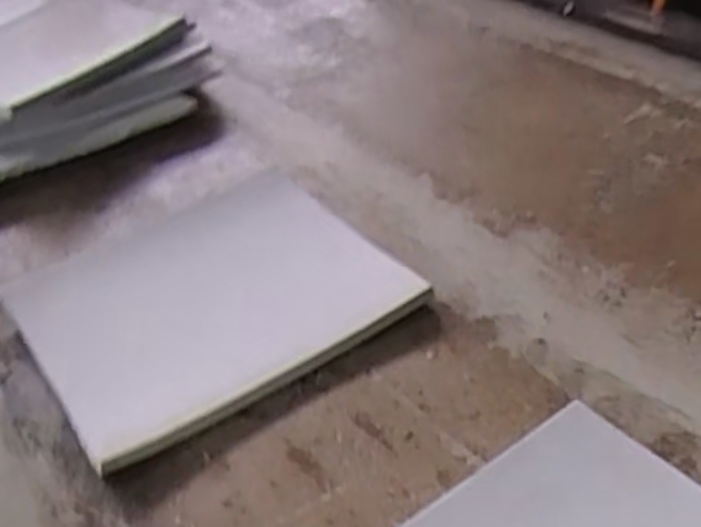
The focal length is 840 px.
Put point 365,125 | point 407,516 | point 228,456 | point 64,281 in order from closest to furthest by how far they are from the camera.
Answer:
point 407,516
point 228,456
point 64,281
point 365,125

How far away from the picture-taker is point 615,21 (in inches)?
40.20

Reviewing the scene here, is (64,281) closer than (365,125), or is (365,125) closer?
(64,281)

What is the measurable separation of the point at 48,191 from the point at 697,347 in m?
0.63

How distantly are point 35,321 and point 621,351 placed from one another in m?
0.45

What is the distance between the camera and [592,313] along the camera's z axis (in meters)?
0.63

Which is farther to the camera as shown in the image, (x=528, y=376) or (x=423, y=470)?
(x=528, y=376)

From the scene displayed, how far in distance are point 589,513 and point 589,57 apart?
659 millimetres

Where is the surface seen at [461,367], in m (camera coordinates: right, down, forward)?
(0.079, 0.074, 0.598)

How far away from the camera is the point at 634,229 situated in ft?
2.34

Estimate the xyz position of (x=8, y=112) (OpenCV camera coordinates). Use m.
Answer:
(-0.355, -0.157, 0.871)

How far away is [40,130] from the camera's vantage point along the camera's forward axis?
89.5cm

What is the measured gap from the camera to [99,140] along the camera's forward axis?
0.91m

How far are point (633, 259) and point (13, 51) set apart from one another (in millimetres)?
1459

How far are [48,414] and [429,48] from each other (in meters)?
0.66

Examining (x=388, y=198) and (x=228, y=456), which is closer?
(x=228, y=456)

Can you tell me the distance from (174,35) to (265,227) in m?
0.38

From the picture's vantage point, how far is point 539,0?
1.10 metres

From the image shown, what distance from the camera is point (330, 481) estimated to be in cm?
53.0

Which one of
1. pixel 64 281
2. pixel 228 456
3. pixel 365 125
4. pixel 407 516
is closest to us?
pixel 407 516

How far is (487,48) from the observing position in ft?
3.34

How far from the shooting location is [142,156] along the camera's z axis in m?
0.90

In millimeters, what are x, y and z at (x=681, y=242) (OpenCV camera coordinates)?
(268, -17, 679)
